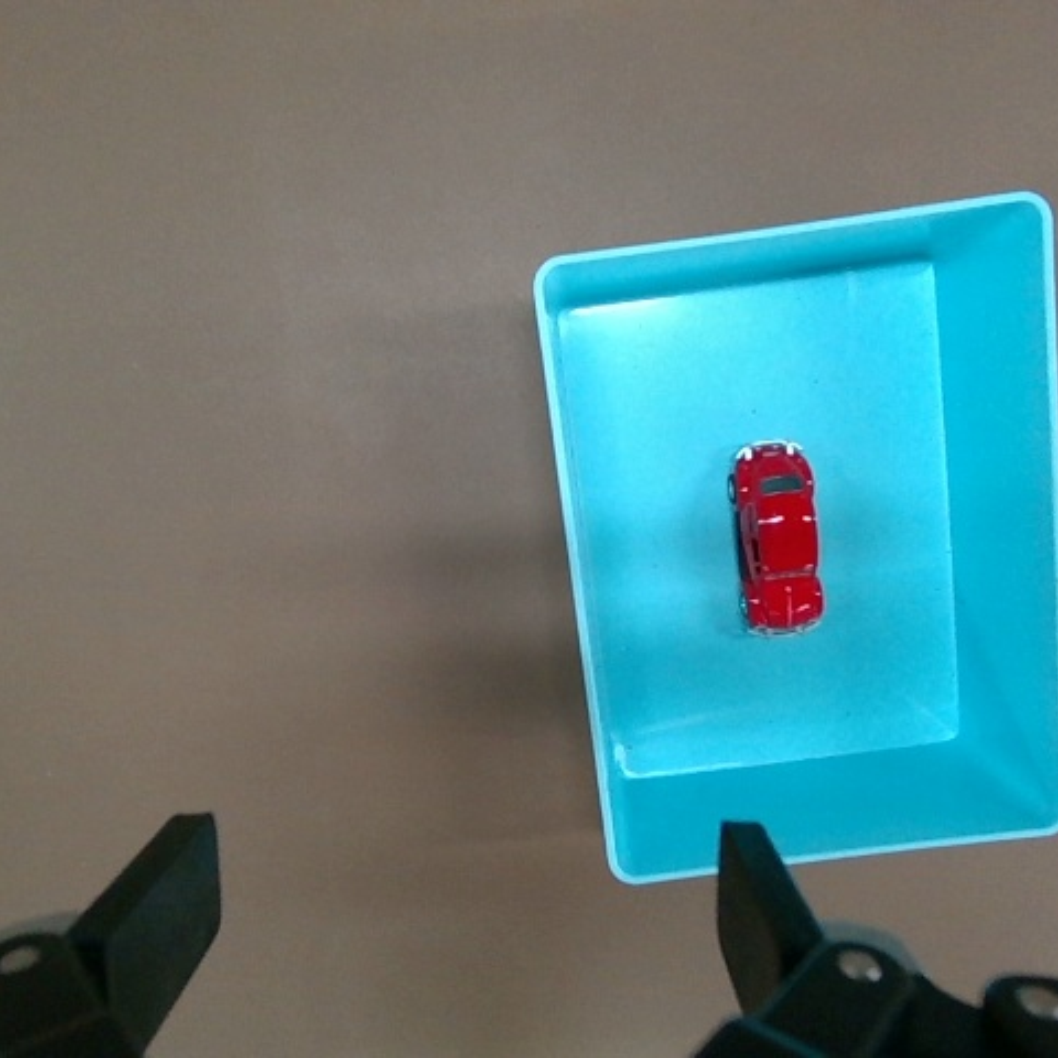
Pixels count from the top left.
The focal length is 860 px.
> With x growing to the right, is centre_x minus the blue box at column 882, row 340's x less than zero?
yes
> To spot the red beetle toy near the end of an edge-to-edge sweep of the photo, should the sweep begin at the right or left edge?
left
> Would a gripper entering from the left border of the photo reach the red beetle toy sooner than one entering from the right border?
no
